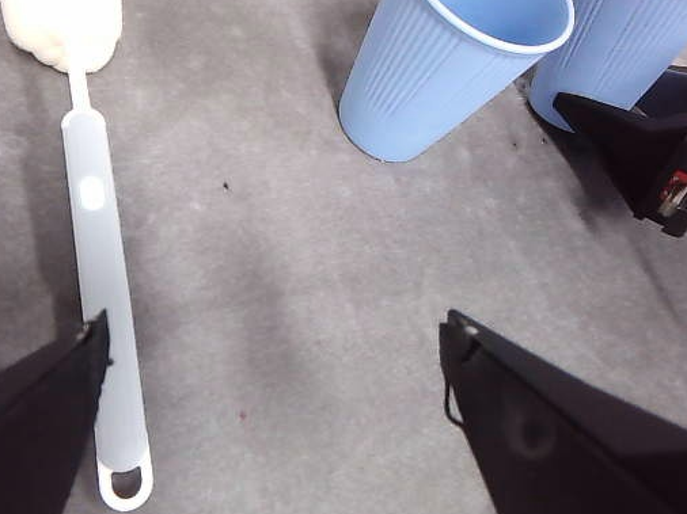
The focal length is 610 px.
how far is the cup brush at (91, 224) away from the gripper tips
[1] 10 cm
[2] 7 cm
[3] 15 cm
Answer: 3
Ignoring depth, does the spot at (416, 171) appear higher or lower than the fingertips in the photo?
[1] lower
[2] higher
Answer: 2
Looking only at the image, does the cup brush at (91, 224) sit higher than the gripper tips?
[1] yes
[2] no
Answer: 1
